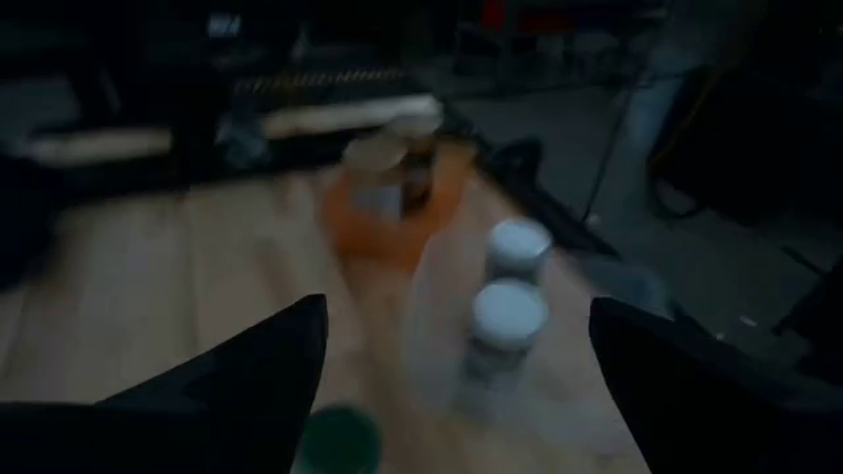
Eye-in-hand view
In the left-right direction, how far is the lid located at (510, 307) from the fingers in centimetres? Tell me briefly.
About 4.4cm to the right.

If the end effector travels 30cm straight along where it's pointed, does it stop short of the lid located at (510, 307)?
Nope.

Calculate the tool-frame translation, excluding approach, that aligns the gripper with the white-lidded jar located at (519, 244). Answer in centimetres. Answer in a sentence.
Shift 6.1cm to the right and 6.2cm down.

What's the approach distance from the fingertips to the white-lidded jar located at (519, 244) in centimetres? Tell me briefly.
Close to 20.9cm.

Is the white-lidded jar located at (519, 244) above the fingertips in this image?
Yep.

